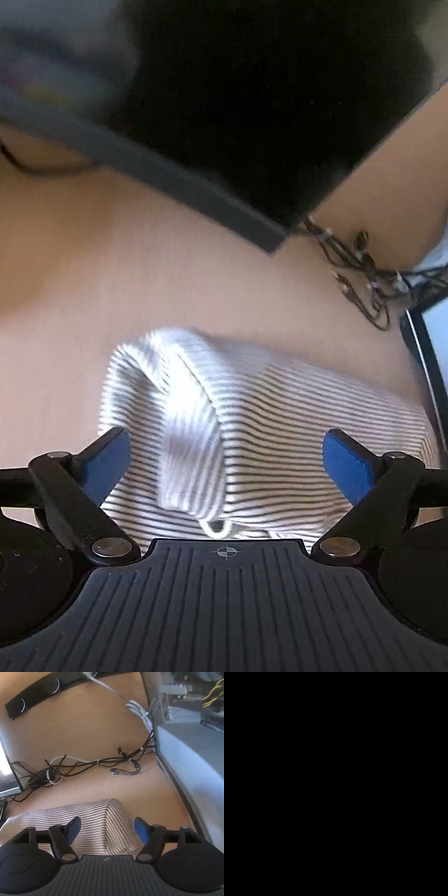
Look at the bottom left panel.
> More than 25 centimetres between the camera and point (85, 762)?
Yep
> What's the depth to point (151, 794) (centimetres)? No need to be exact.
28
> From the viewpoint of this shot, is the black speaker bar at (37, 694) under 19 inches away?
Yep
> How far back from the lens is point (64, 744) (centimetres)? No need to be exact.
40
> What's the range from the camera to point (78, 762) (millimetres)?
430
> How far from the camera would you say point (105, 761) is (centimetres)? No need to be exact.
42
